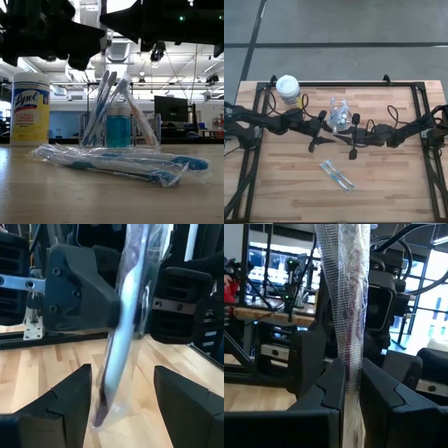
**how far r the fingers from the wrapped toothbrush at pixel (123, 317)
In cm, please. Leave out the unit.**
3.0

